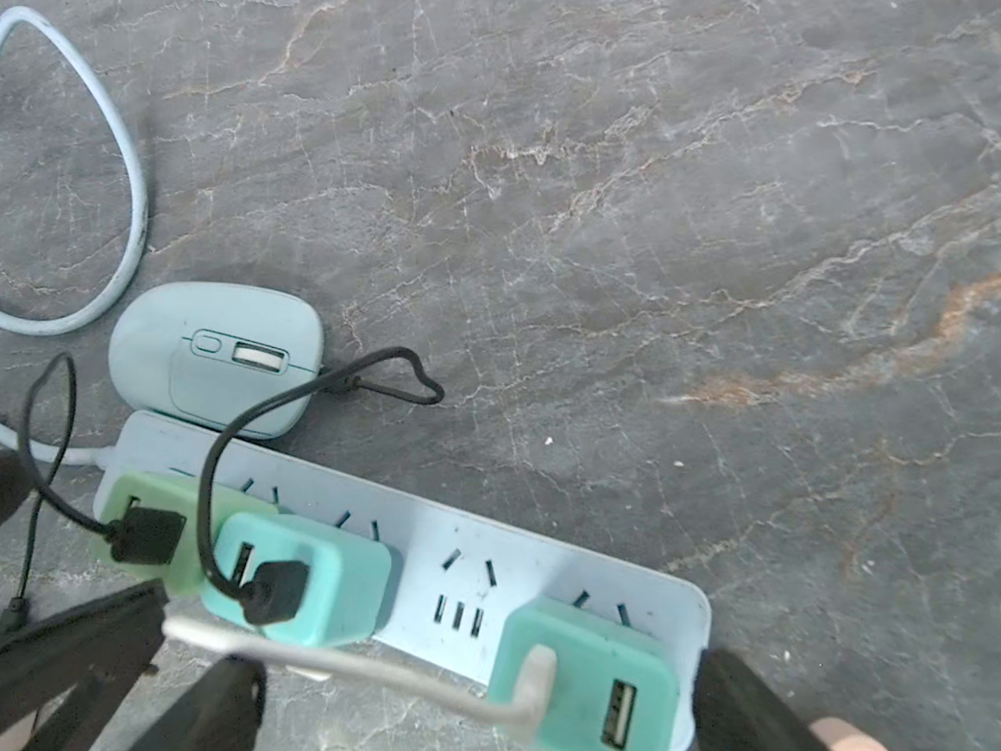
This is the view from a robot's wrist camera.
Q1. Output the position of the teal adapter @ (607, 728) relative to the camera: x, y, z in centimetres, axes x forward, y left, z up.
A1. (12.6, -2.8, -7.7)

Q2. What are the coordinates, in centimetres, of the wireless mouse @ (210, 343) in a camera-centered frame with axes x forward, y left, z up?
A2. (23.2, 10.6, 0.2)

